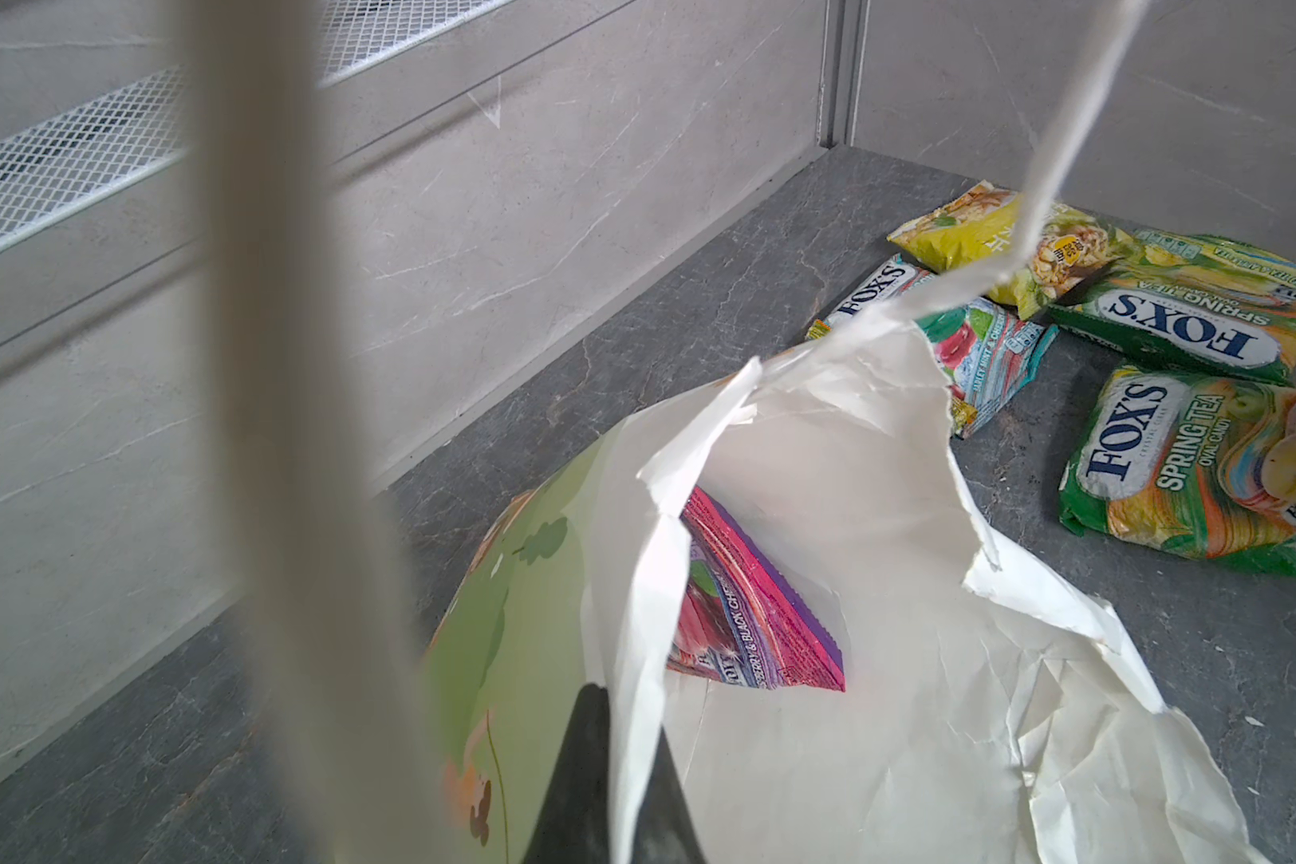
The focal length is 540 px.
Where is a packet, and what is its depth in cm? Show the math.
Pixel: (1209, 467)
Opposite edges: (1218, 560), (1241, 380)
Size in pixels = sqrt((1241 - 1218)^2 + (560 - 380)^2) = 181 px
Physical size: about 11.1 cm
Depth = focal length * physical size / size in pixels = 540 * 11.1 / 181 = 33.1 cm
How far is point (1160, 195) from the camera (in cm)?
51.6
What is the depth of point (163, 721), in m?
0.39
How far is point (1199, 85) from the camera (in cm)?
45.8
